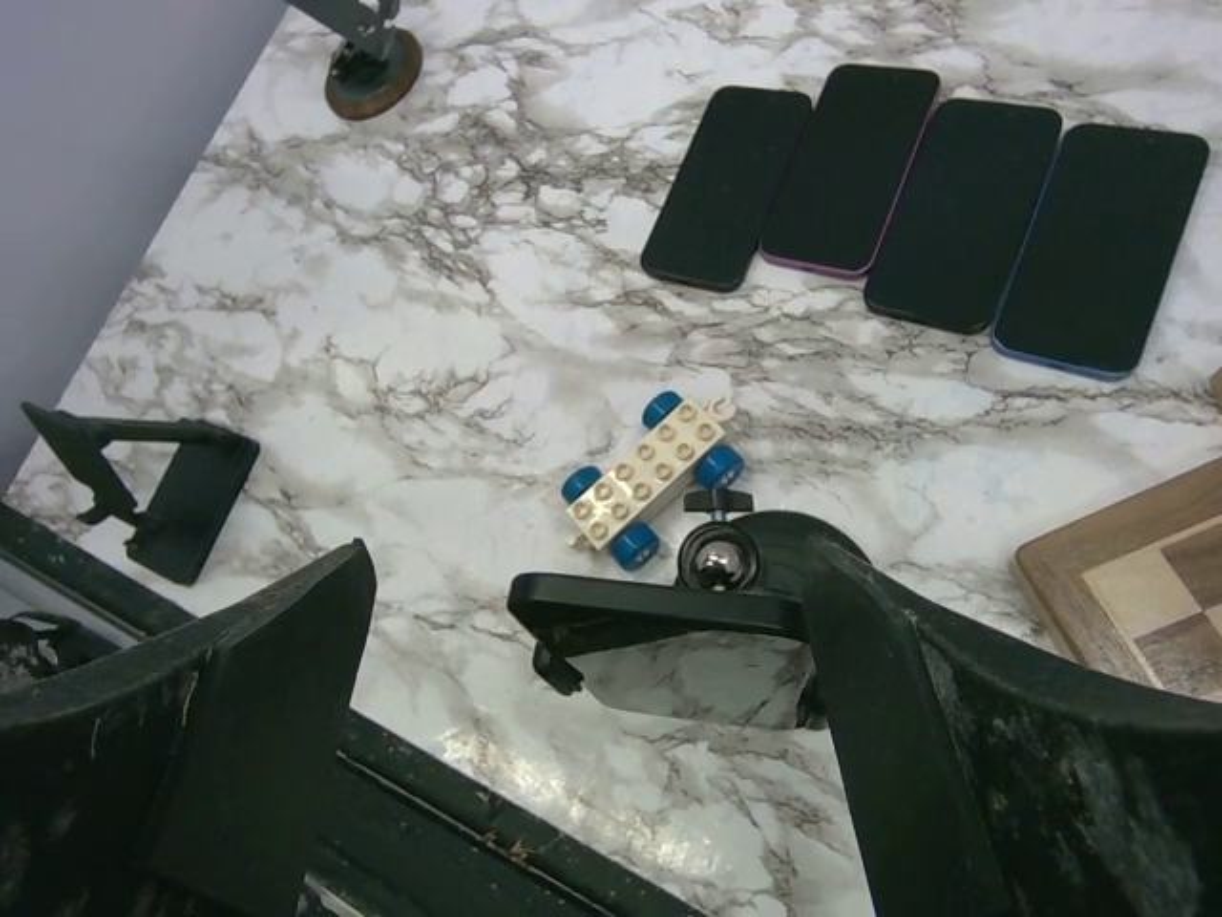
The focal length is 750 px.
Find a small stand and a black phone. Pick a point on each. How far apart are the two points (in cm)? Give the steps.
Small stand: pixel (176, 533), depth ≈ 53.9 cm
Black phone: pixel (982, 163), depth ≈ 43.1 cm
Offset across the image ≈ 57.7 cm
Depth offset = 53.9 - 43.1 = 10.8 cm
Distance = √(offset across the image² + depth offset²) = √(57.7² + 10.8²) = 58.7 cm
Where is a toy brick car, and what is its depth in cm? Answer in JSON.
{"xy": [613, 505], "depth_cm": 41.4}
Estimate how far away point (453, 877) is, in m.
0.409
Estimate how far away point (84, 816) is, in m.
0.068
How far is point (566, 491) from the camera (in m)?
0.433
